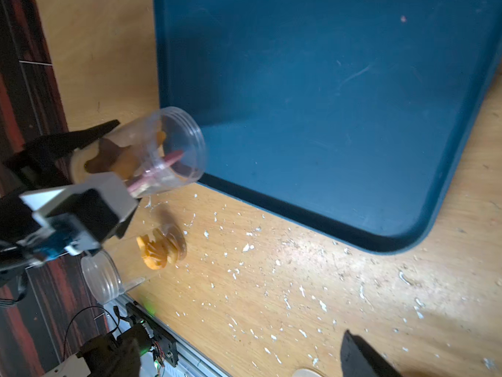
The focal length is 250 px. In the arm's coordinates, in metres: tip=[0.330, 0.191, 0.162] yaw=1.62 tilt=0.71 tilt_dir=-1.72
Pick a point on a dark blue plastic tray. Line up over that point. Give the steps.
Dark blue plastic tray: at (330, 88)
Spot straight below the gripper: (359, 226)
Error right in the picture ≈ -0.036 m
Error up in the picture ≈ 0.099 m
Picture right, in the arm's axes = (cos(yaw), sin(yaw)) = (cos(1.62), sin(1.62)) = (-0.049, 0.999)
Picture up, in the arm's axes = (-sin(yaw), cos(yaw)) = (-0.999, -0.049)
Move = error right × picture right + error up × picture up = -0.036 × (-0.049, 0.999) + 0.099 × (-0.999, -0.049) = (-0.097, -0.041) m
New position = tip + move = (0.330, 0.191) + (-0.097, -0.041) = (0.233, 0.150) m
Distance to move = √((-0.097)² + (-0.041)²) = 0.105 m
Lined up before moving (within 0.02 m)? 0.105 ≥ 0.02, so no
